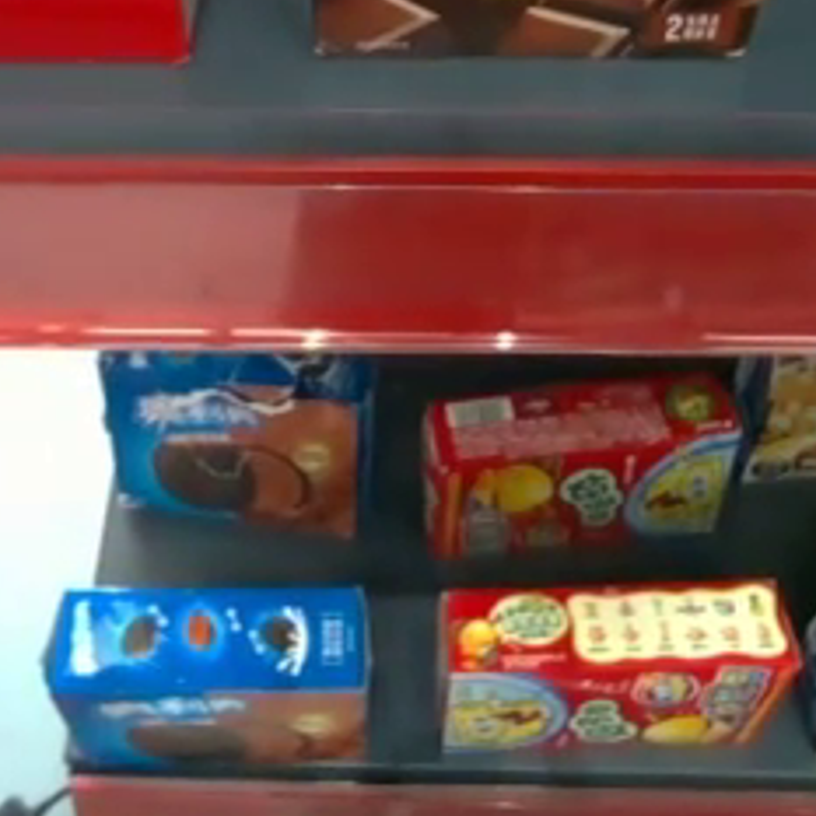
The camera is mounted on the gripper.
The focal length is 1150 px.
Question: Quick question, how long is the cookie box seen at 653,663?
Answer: 5.8 in

